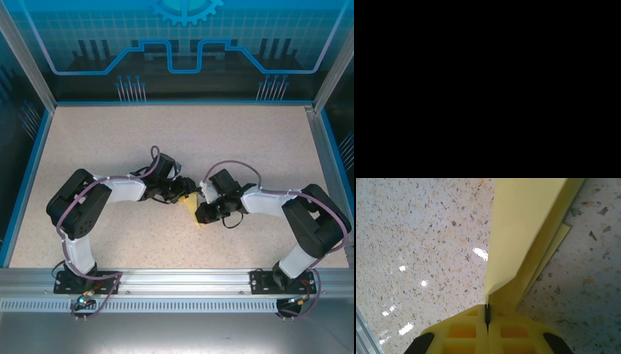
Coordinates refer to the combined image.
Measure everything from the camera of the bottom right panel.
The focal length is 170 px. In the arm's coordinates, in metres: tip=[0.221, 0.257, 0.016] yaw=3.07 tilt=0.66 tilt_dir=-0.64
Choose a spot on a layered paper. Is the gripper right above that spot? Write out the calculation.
Layered paper: at (533, 208)
Where the gripper would land: (497, 306)
Offset right in the image: about 0.022 m
Offset up in the image: about 0.054 m
Image right, in the arm's axes = (cos(yaw), sin(yaw)) = (cos(3.07), sin(3.07)) = (-0.997, 0.072)
Image up, in the arm's axes = (-sin(yaw), cos(yaw)) = (-0.072, -0.997)
Move = offset right * image right + offset up * image up = 0.022 * (-0.997, 0.072) + 0.054 * (-0.072, -0.997) = (-0.026, -0.052) m
Goal = tip + move = (0.221, 0.257) + (-0.026, -0.052) = (0.195, 0.205) m
Length of the move = sqrt((-0.026)^2 + (-0.052)^2) = 0.058 m
Lined up (within 0.02 m)? 0.058 >= 0.02, so no
